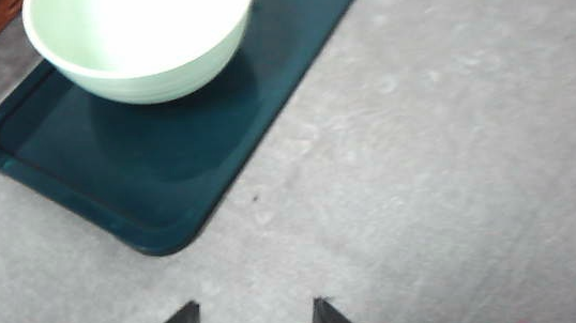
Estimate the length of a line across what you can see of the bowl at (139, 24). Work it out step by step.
True size ≈ 12.3 cm
Edges: (24, 24), (246, 24)
Apparent size = 246 - 24 = 222 px
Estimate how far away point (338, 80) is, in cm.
32.2
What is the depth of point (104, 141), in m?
0.308
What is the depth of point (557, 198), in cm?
27.6
